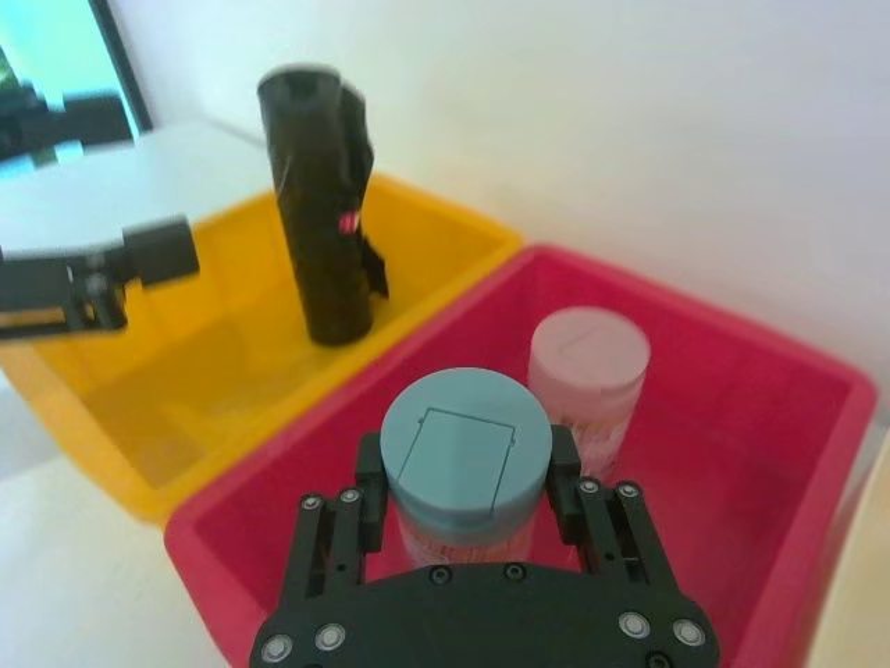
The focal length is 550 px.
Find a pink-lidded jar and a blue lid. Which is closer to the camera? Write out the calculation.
Pink-lidded jar: pixel (588, 362), depth ≈ 22.5 cm
Blue lid: pixel (465, 437), depth ≈ 15.0 cm
Compare the depths: 15.0 < 22.5
Closer: blue lid
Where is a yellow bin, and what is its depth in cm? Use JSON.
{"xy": [156, 404], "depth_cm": 31.9}
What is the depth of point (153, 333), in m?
0.342
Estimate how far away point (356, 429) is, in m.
0.242
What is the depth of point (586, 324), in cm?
24.0
